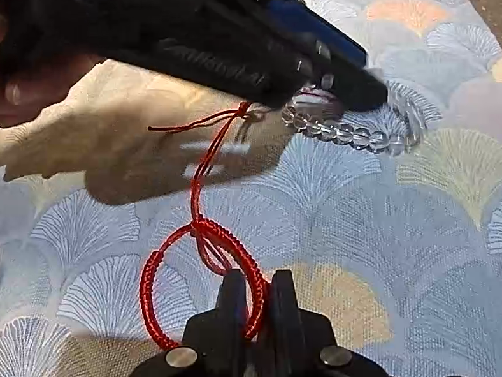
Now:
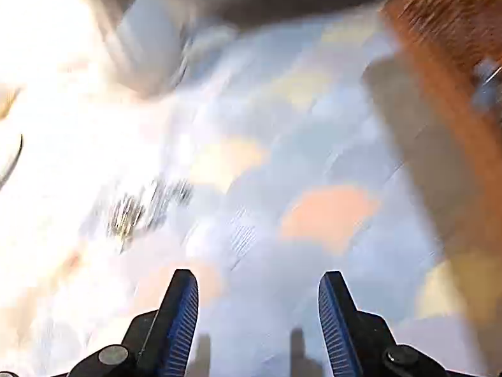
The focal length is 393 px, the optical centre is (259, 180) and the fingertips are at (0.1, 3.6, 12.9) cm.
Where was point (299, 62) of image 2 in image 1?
out of view
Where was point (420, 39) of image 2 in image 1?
out of view
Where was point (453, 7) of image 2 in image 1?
out of view
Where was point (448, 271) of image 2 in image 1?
out of view
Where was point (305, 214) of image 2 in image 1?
[387, 8]
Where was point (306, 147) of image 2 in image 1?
out of view
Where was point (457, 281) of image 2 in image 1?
out of view
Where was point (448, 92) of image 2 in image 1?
out of view
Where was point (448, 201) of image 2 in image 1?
out of view
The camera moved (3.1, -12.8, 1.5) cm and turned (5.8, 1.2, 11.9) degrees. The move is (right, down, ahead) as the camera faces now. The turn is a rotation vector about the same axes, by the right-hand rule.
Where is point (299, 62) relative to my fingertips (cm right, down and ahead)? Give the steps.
In image 1: out of view, so can't triangulate
Depth by eye: about 34.7 cm
Right of the camera: about 3.7 cm
Down from the camera: about -10.8 cm
From the fingertips = (right, down, depth) - fingertips = (3.7, -10.8, 34.7) - (0.1, 3.6, 12.9) = (3.6, -14.4, 21.8) cm
Between the fingers? no
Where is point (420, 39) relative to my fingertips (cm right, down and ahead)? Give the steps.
In image 1: out of view, so can't triangulate
Depth by eye: about 21.3 cm
Right of the camera: about 9.8 cm
Down from the camera: about -8.5 cm
From the fingertips = (right, down, depth) - fingertips = (9.8, -8.5, 21.3) - (0.1, 3.6, 12.9) = (9.7, -12.1, 8.4) cm
Between the fingers? no
